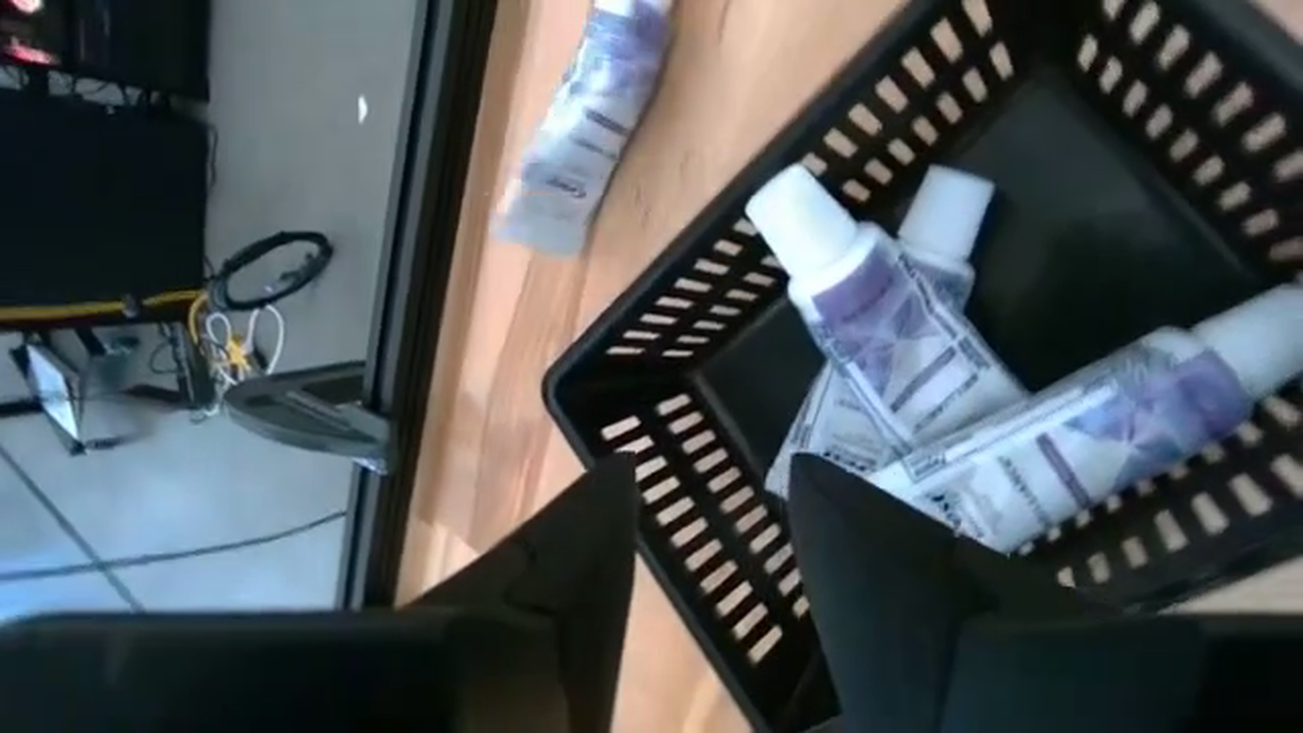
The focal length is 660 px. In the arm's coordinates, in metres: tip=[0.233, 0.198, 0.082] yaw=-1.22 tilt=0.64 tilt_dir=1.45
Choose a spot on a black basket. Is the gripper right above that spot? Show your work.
Black basket: at (746, 383)
Where the gripper would land: (853, 428)
Gap right in the picture: about -0.039 m
Gap up in the picture: about 0.009 m
Picture right, in the arm's axes = (cos(yaw), sin(yaw)) = (cos(-1.22), sin(-1.22)) = (0.344, -0.939)
Picture up, in the arm's axes = (-sin(yaw), cos(yaw)) = (0.939, 0.344)
Move = gap right * picture right + gap up * picture up = -0.039 * (0.344, -0.939) + 0.009 * (0.939, 0.344) = (-0.005, 0.040) m
New position = tip + move = (0.233, 0.198) + (-0.005, 0.040) = (0.228, 0.238) m
Distance to move = sqrt((-0.005)^2 + 0.040^2) = 0.040 m
Lined up (within 0.02 m)? 0.040 >= 0.02, so no
